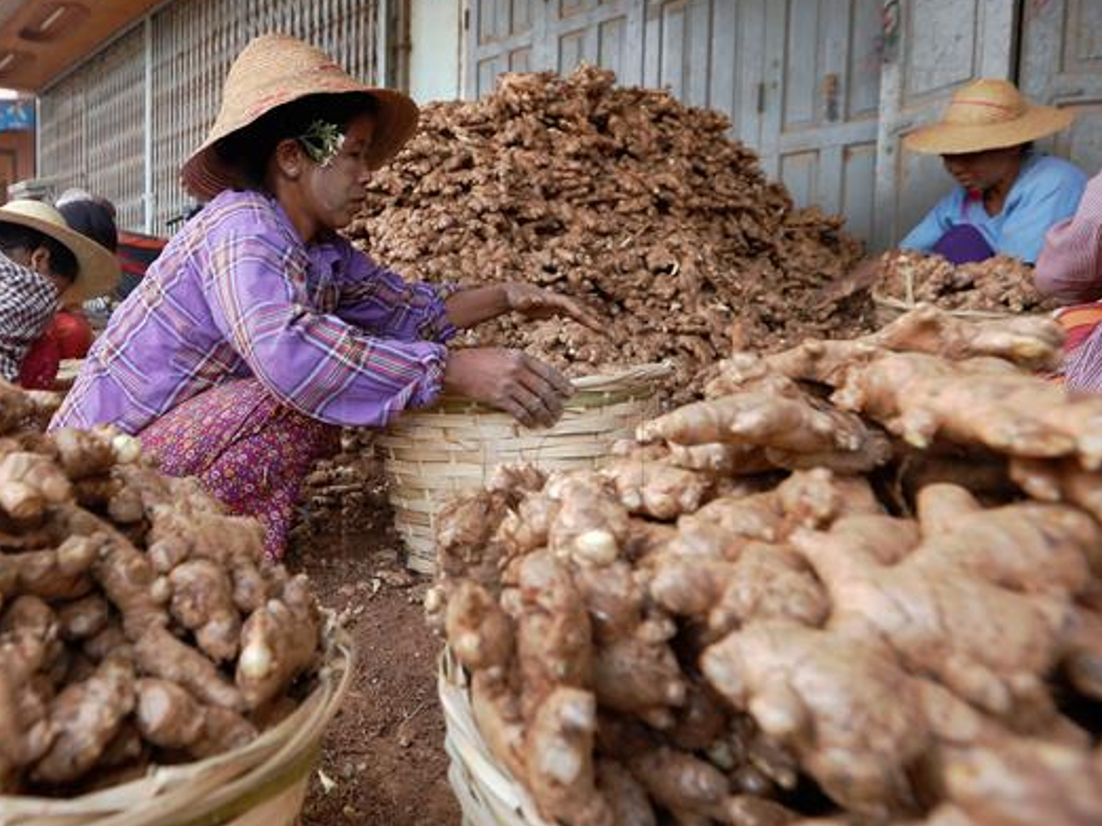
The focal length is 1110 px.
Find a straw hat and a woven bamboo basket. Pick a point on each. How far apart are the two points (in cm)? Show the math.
Straw hat: pixel (286, 85), depth ≈ 164.3 cm
Woven bamboo basket: pixel (497, 442), depth ≈ 176.8 cm
Offset in the image plane ≈ 62.2 cm
Depth offset = 176.8 - 164.3 = 12.5 cm
Straight-line distance = √(offset in the image plane² + depth offset²) = √(62.2² + 12.5²) = 63.4 cm
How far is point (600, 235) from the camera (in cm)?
238.8
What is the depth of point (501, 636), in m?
0.856
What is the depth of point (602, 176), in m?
2.514
